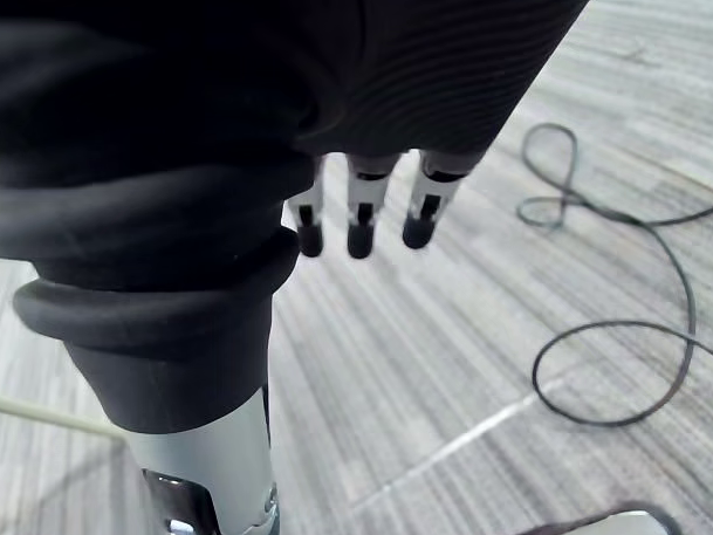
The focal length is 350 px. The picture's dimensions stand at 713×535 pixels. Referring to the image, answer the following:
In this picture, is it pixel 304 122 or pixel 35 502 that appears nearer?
pixel 304 122

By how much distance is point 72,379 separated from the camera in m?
0.823

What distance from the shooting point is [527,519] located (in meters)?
0.346

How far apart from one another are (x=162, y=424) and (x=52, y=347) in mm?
1183

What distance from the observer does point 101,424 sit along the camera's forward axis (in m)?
0.684

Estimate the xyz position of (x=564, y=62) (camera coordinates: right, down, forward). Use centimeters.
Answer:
(40.4, -39.7, 71.0)

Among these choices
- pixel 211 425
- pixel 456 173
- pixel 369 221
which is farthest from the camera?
pixel 369 221

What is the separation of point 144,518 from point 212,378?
2.307 feet

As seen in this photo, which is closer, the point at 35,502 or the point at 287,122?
the point at 287,122

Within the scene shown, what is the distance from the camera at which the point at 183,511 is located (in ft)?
0.331

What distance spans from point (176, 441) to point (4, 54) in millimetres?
67

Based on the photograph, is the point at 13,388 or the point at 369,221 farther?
the point at 13,388

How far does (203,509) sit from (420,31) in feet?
0.427

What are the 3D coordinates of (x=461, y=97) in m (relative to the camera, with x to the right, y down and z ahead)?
(0.019, -0.030, 0.065)

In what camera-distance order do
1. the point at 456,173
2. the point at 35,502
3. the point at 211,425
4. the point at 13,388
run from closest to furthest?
the point at 211,425, the point at 456,173, the point at 35,502, the point at 13,388

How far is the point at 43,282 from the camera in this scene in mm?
52

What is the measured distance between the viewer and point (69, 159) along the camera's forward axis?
4.1cm

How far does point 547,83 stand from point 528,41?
2.601 ft

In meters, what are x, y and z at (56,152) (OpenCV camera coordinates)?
(-0.035, -0.013, 0.041)

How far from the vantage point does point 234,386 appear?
0.063 m

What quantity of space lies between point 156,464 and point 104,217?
0.051 meters

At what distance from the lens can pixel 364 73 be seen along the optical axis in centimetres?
5.6

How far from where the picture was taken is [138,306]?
0.161 feet
